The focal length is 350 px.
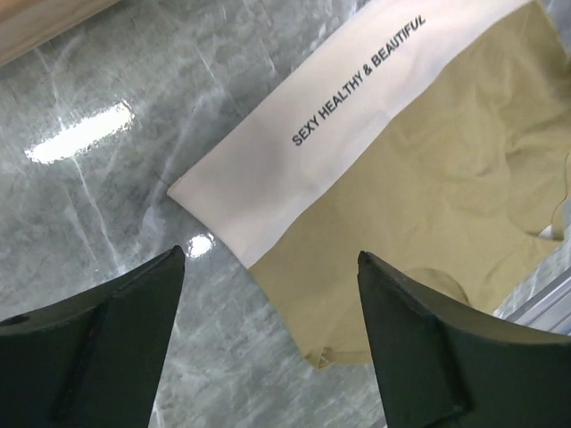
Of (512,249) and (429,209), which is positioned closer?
(429,209)

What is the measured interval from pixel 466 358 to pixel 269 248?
18.7 cm

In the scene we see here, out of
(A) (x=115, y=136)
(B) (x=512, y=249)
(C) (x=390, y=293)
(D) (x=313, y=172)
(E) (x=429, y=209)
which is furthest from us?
(B) (x=512, y=249)

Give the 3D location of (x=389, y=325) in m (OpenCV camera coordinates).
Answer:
(0.032, 0.033, 0.107)

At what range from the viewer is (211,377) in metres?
0.252

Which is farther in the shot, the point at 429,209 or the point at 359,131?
the point at 429,209

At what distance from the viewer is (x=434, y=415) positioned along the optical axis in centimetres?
7.8

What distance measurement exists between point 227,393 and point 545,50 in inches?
14.70

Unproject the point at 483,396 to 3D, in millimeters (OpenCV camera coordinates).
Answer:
(34, 31, 60)

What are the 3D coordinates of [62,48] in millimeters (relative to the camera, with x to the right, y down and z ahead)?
(-116, -88, 180)

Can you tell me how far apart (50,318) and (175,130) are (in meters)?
0.151

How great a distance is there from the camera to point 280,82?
0.727 ft

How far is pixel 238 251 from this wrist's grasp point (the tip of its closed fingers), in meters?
0.092

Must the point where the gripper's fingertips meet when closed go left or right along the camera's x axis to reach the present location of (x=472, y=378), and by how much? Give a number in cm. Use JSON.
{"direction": "right", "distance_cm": 3.9}

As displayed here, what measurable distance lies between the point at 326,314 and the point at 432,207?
12.1cm

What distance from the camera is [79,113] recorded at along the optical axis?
19.0cm

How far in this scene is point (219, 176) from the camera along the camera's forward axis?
0.728 feet

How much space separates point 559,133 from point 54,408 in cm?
39.7

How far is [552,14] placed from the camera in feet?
0.920

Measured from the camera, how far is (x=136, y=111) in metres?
0.198

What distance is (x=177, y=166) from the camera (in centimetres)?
21.3

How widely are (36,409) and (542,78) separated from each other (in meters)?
0.378

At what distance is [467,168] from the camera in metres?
0.285

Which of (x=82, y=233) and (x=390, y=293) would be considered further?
(x=82, y=233)

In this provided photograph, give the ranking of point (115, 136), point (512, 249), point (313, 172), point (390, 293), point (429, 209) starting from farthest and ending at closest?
point (512, 249) → point (429, 209) → point (313, 172) → point (115, 136) → point (390, 293)

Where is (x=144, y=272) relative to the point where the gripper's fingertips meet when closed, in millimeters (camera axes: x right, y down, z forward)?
(-40, 1, -36)

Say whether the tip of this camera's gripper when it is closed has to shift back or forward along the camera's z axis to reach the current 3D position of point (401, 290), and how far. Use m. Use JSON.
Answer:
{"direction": "back", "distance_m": 0.050}
